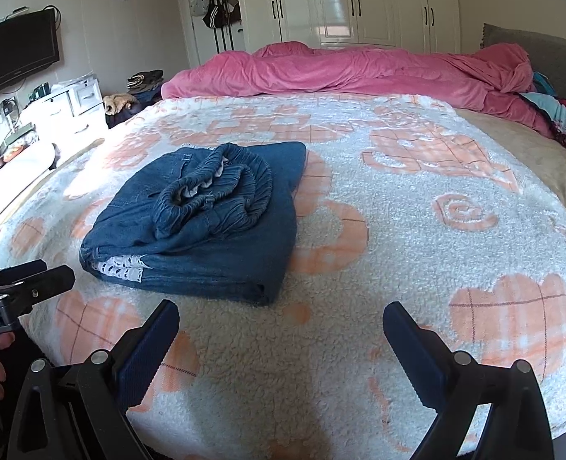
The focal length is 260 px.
- depth of the surface at x=474, y=219: 0.20 metres.
- depth to the pink duvet at x=366, y=70: 0.69 metres.
- the surface at x=399, y=316 observed depth: 0.09 metres.
